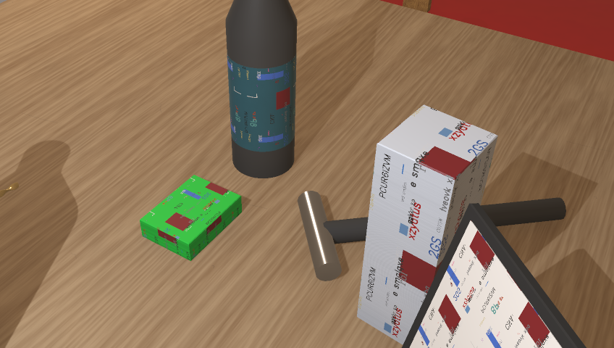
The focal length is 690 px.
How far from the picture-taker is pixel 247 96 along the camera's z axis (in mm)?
746

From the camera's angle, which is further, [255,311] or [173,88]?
[173,88]

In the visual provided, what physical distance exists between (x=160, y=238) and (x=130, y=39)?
464 millimetres

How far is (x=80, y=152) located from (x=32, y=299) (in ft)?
0.767

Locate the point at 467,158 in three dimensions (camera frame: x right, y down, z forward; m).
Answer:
(0.120, -0.012, 0.515)

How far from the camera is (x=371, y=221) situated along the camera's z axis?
0.576m

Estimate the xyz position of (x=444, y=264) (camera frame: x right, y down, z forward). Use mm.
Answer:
(104, 69, 521)

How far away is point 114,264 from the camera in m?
0.703

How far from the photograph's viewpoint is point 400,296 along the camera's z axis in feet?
1.975

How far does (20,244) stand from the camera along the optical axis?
2.364ft

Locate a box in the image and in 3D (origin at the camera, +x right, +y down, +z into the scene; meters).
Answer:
(191, 217), at (-0.122, 0.045, 0.723)

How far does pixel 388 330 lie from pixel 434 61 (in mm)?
526

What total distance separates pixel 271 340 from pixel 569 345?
305 mm

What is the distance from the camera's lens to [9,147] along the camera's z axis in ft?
2.783

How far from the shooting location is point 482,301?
47.6cm

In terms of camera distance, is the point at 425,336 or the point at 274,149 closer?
the point at 425,336

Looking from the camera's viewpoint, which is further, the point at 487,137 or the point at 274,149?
the point at 274,149

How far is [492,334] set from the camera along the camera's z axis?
465 millimetres
